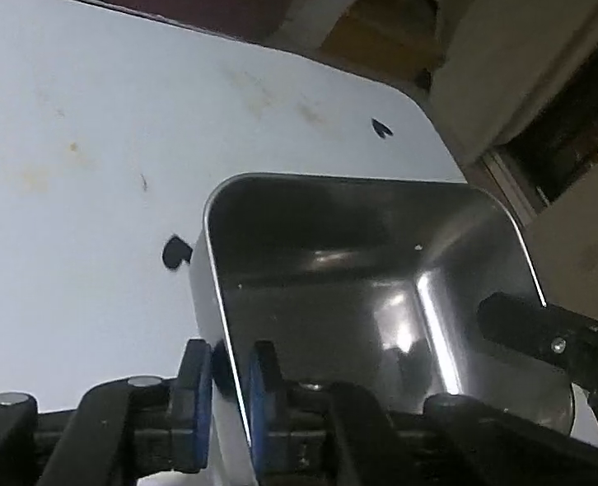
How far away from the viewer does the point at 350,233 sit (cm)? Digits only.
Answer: 22.8
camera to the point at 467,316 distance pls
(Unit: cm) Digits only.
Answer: 24.0
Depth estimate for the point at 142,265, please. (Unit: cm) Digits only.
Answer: 33.6
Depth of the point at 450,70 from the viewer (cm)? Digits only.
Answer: 285.9
